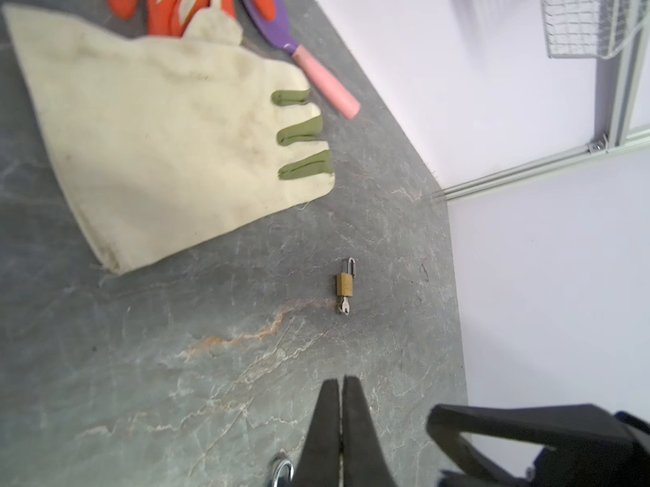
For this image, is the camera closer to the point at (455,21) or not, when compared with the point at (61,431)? No
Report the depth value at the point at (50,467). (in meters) 0.13 m
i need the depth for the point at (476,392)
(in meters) 0.64 m
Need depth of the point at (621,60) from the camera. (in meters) 0.45 m
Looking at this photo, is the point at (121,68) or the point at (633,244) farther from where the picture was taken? The point at (633,244)
